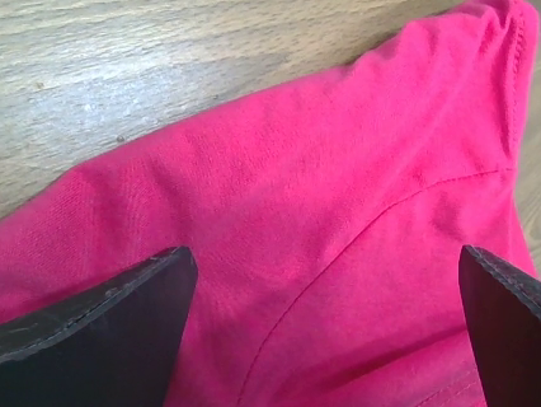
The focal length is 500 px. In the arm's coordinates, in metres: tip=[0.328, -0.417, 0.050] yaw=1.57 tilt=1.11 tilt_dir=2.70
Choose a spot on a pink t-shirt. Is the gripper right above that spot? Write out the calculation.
Pink t-shirt: at (328, 195)
Where the gripper would land: (278, 254)
Offset right in the image ≈ 0.019 m
Offset up in the image ≈ 0.021 m
Image right, in the arm's axes = (cos(yaw), sin(yaw)) = (cos(1.57), sin(1.57)) = (0.001, 1.000)
Image up, in the arm's axes = (-sin(yaw), cos(yaw)) = (-1.000, 0.001)
Move = offset right × image right + offset up × image up = 0.019 × (0.001, 1.000) + 0.021 × (-1.000, 0.001) = (-0.021, 0.019) m
New position = tip + move = (0.328, -0.417) + (-0.021, 0.019) = (0.307, -0.398) m
Distance to move = √((-0.021)² + 0.019²) = 0.028 m
Lined up (within 0.02 m)? 0.028 ≥ 0.02, so no
